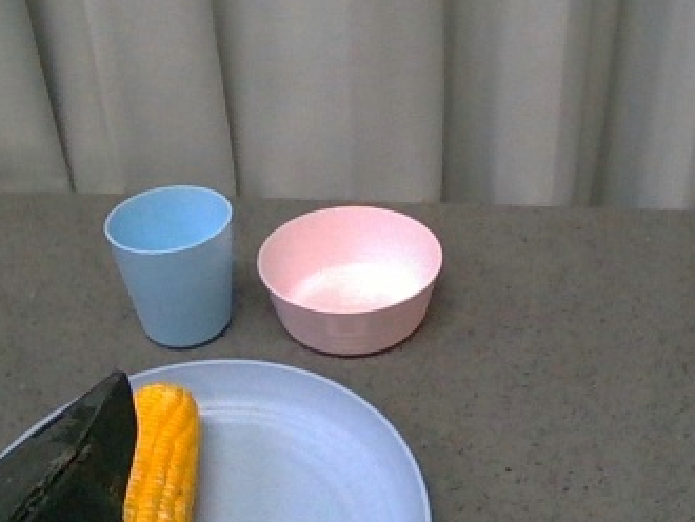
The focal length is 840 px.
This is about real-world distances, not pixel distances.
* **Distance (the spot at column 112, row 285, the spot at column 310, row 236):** 0.147 m.
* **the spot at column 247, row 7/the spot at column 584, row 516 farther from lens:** The spot at column 247, row 7.
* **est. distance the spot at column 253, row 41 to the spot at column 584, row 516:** 0.416 m.
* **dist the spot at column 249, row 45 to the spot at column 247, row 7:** 0.030 m.
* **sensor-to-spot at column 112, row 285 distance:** 0.611 m.
